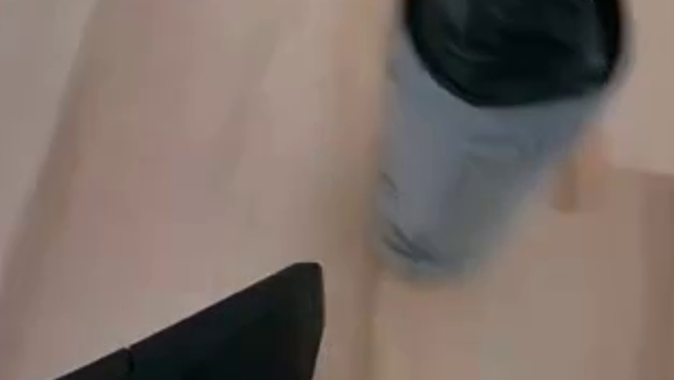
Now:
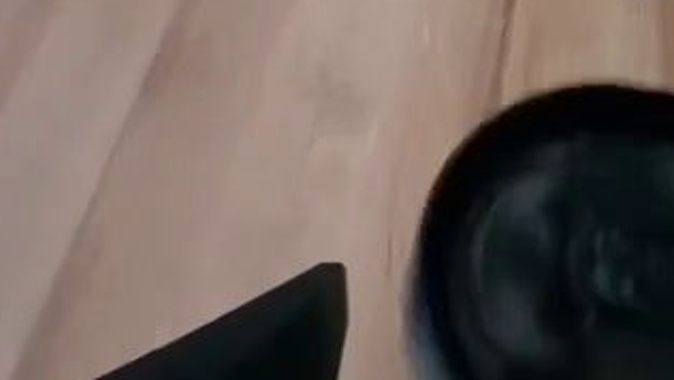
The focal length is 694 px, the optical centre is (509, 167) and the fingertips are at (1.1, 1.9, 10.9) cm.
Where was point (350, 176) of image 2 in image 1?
[309, 12]
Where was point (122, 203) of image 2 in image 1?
[118, 30]
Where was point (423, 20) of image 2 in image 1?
out of view
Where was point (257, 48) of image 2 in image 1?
out of view
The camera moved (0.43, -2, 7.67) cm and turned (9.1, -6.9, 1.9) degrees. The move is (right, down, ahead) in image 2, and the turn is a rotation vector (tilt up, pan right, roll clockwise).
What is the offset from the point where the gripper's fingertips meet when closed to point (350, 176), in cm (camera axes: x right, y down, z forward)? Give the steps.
Same point in image 1: (309, 12)
Lens distortion: small
With the camera's turn undone = (309, 12) rotated by (-9.1, 6.9, -1.9) degrees = (397, 132)
Disparity in x = 397 − 350 = 47 px
Pixels from centre = 397 − 509 = -112 px
Depth = (focal length × move right − pixels from centre × move ahead) / disparity = (694 × 0.43 − (-112) × 7.67) / 47 = (298.42 − (-859.04)) / 47 = 1157.46 / 47 = 24.6 cm
Right of the camera = (x − centre x) × depth / focal length = (350 − 509) × 24.6 / 694 = -5.6 cm
Down from the camera = (y − centre y) × depth / focal length = (176 − 167) × 24.6 / 694 = 0.3 cm
Offset = (right, down, depth) − fingertips = (-5.6, 0.3, 24.6) − (1.1, 1.9, 10.9) = (-6.7, -1.6, 13.7) cm
Between the fingers? no
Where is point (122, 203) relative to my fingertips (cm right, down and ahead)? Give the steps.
Same point in image 1: (118, 30)
Lens distortion: small
With the camera's turn undone = (118, 30) rotated by (-9.1, 6.9, -1.9) degrees = (225, 157)
Disparity in x = 225 − 122 = 103 px
Pixels from centre = 225 − 509 = -284 px
Depth = (focal length × move right − pixels from centre × move ahead) / disparity = (694 × 0.43 − (-284) × 7.67) / 103 = (298.42 − (-2178.28)) / 103 = 2476.7 / 103 = 24.0 cm
Right of the camera ≈ -13.5 cm
Down from the camera ≈ 1.3 cm
Offset = (right, down, depth) − fingertips = (-13.5, 1.3, 24.0) − (1.1, 1.9, 10.9) = (-14.6, -0.6, 13.1) cm
Between the fingers? no
